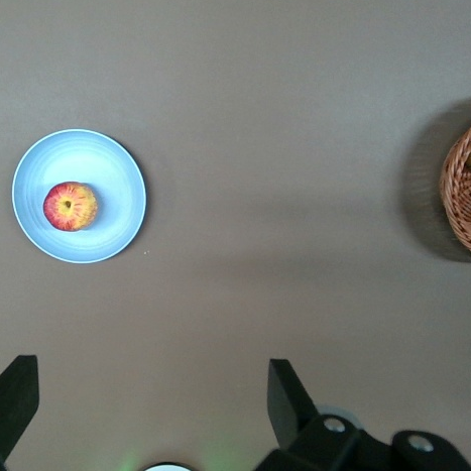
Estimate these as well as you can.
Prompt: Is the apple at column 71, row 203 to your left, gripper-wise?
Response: yes

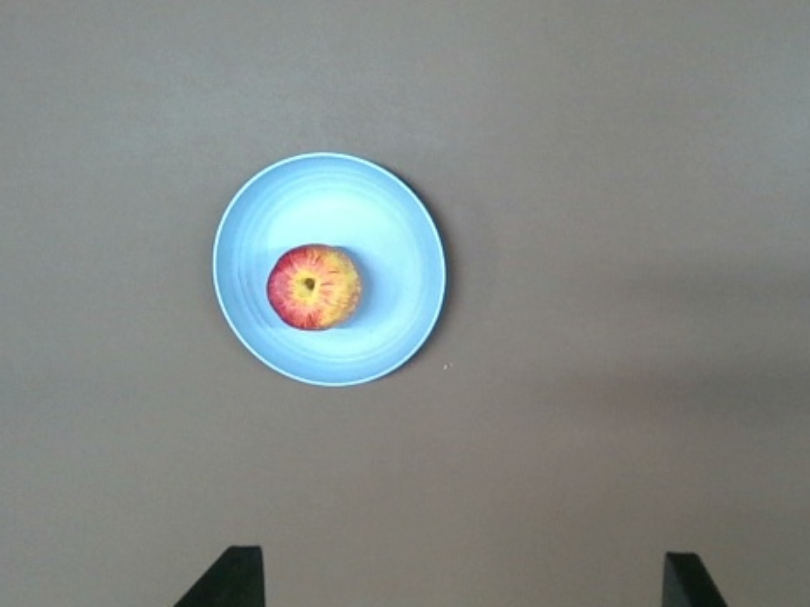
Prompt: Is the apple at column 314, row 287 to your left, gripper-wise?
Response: yes

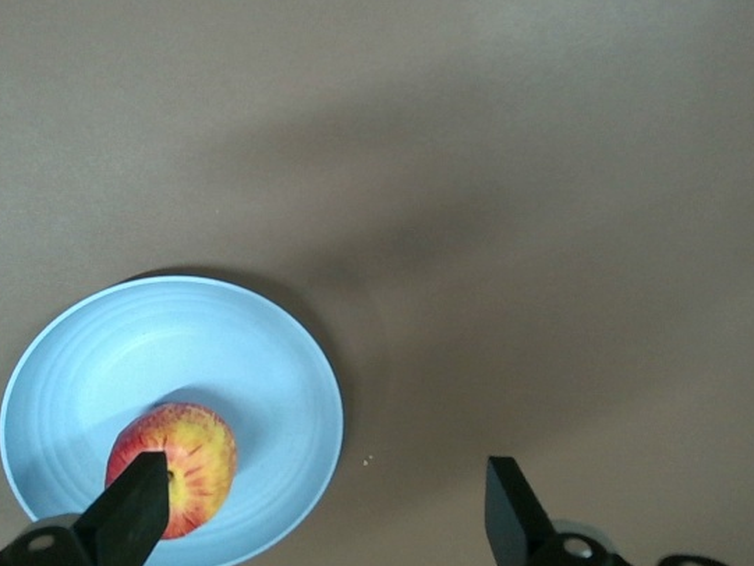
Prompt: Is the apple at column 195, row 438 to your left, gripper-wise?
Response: yes

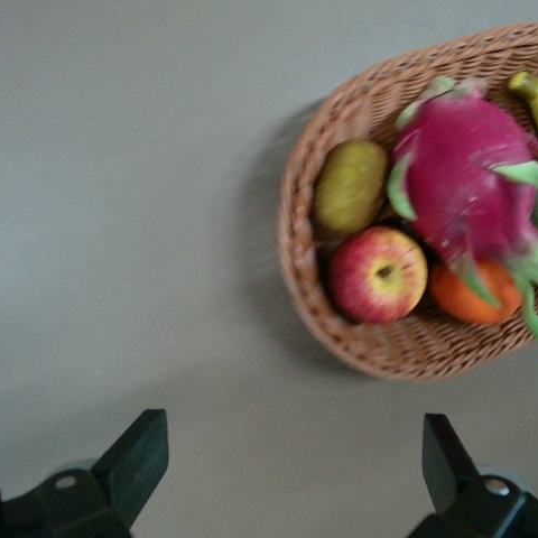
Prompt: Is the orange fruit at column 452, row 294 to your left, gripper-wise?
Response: no

